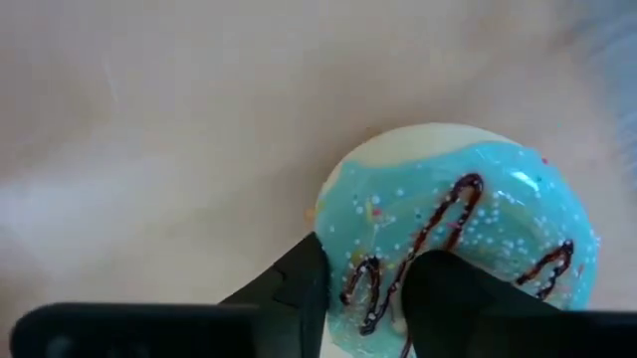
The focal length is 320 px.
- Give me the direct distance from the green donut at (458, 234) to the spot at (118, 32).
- 13.0 cm.
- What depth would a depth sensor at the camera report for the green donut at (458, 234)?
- 8.2 cm.
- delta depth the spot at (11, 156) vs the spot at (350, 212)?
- 4.6 cm.
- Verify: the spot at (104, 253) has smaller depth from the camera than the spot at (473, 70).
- No.
